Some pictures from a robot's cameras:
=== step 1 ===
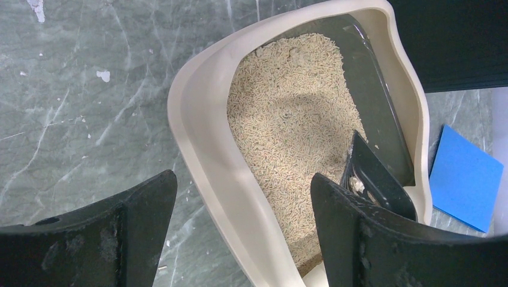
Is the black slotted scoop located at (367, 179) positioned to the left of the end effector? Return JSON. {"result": false}
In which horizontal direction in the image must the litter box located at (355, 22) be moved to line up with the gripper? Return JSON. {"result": "left"}
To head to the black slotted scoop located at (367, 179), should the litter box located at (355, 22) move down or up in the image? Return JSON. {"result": "down"}
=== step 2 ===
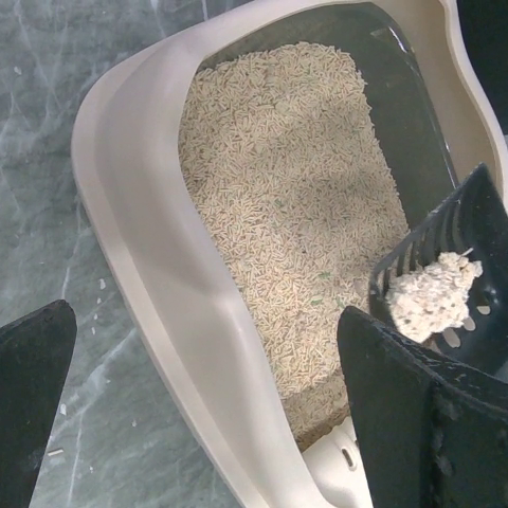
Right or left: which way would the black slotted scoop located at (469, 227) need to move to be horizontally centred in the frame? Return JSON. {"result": "left"}
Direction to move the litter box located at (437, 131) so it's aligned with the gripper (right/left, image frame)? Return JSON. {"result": "left"}
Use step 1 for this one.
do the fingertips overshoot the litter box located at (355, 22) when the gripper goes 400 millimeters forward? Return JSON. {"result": true}
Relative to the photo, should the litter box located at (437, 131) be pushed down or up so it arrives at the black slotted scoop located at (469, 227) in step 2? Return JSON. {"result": "down"}
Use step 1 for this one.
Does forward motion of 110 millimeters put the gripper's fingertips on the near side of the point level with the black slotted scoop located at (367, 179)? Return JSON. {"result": false}
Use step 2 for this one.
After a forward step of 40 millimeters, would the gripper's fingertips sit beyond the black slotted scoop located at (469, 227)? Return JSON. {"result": false}
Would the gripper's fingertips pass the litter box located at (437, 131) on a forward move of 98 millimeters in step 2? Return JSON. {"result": false}
